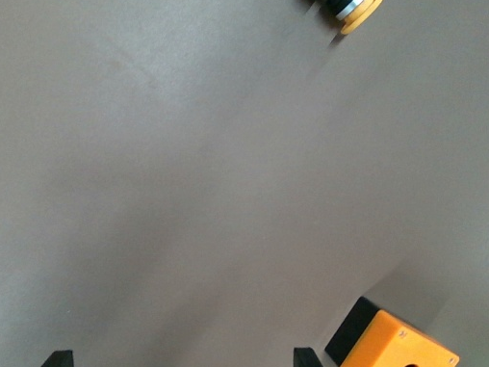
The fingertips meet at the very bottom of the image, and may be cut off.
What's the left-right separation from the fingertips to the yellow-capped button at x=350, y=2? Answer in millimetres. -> right by 120
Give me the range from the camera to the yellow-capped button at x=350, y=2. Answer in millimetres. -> 279
